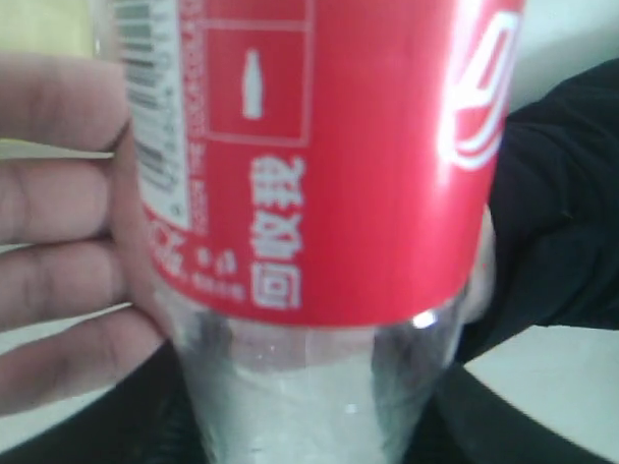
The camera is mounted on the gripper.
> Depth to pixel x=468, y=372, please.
Somewhere near 8.7 centimeters.
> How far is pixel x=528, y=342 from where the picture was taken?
That's 35.6 centimeters.
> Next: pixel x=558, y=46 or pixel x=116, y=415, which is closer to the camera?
It looks like pixel x=116, y=415 is nearer.
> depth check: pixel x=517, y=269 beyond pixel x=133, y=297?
yes
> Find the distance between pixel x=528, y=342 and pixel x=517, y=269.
Straight line: 19.7 centimeters.
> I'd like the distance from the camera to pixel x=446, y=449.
Roughly 7.2 centimeters.
